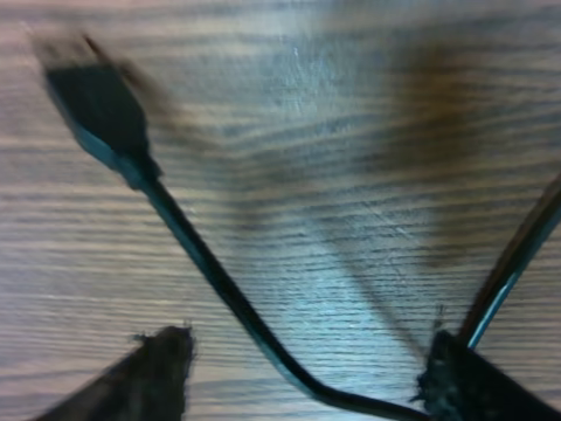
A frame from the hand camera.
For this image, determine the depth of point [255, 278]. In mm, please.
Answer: approximately 126 millimeters
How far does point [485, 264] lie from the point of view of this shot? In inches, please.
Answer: approximately 4.1 inches
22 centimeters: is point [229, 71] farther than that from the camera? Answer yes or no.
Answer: no
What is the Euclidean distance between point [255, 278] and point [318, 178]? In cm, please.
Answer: approximately 4.1 centimeters
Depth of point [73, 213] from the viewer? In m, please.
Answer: approximately 0.132 meters
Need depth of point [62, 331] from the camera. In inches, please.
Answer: approximately 6.2 inches
